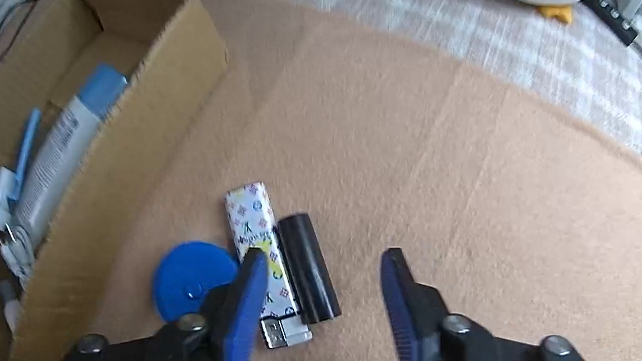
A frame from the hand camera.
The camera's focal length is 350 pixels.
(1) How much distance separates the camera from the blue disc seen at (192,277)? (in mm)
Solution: 158 mm
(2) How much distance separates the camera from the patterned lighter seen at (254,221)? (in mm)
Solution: 167 mm
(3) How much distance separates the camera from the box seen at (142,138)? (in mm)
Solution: 157 mm
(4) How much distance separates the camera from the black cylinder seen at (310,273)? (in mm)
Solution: 154 mm
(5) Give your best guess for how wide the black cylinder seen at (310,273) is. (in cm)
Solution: 1.8 cm
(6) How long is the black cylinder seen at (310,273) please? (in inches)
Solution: 2.1 in
